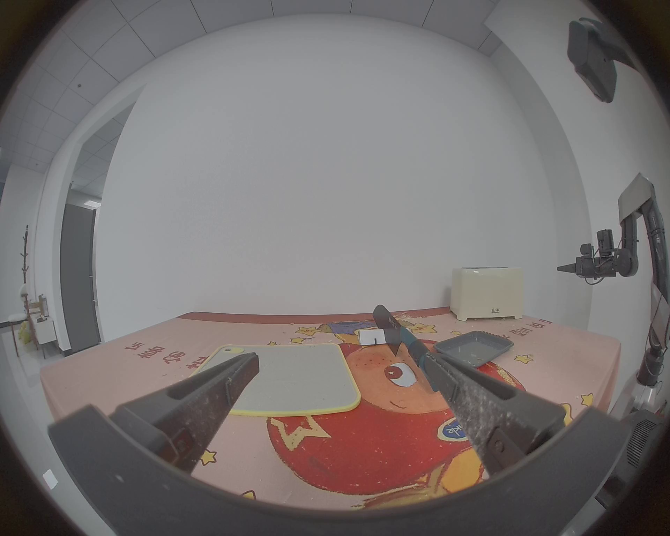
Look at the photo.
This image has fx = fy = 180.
Which is nearer to the camera, would you say: the knife @ (398, 340) or the cutting board @ (287, 376)? Use a full sentence. Of the knife @ (398, 340) and the cutting board @ (287, 376), the shallower in depth is the cutting board.
What's the distance to the grey plate @ (474, 347) from the camera position? Use a full sentence. The distance between the lens and the grey plate @ (474, 347) is 11.7 inches.
Can you measure the white card @ (371, 338) to the grey plate @ (474, 347)? Use a full sentence. The straight-line distance between the white card @ (371, 338) and the grey plate @ (474, 347) is 8.7 inches.
If you stretched a string from the knife @ (398, 340) straight to the point at (267, 162), how long would it be? Use a full sentence. In the real scene, the knife @ (398, 340) and the point at (267, 162) are separated by 28.9 inches, point to point.
what is distance of the point at (319, 382) to the camera
Use a full sentence. The z-distance from the camera to the point at (319, 382) is 9.4 inches.
Depth-wise, the point at (319, 99) or the white card @ (371, 338): which comes first? Use a full sentence. In the comparison between the point at (319, 99) and the white card @ (371, 338), the closer to the camera is the white card @ (371, 338).
Please tell me the depth of the point at (284, 175) as seen from the camera. Use a full sentence. Seen from the camera, the point at (284, 175) lies at a depth of 24.7 inches.
